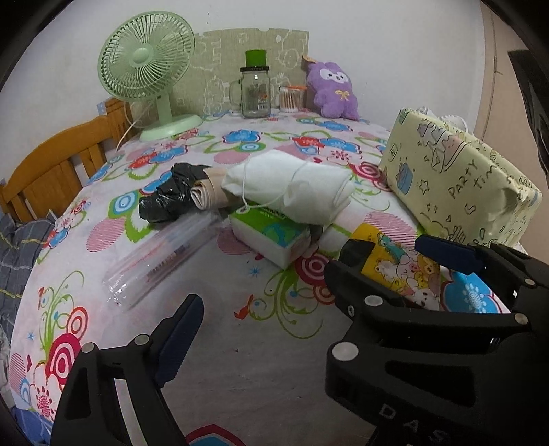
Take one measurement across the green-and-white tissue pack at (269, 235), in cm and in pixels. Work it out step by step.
True size: about 5.9 cm
Edge pixels: (229, 218), (304, 251)
Apparent size = sqrt((304 - 229)^2 + (251 - 218)^2) = 82 px
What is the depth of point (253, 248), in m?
0.15
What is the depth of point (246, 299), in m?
0.13
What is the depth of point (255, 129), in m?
0.39
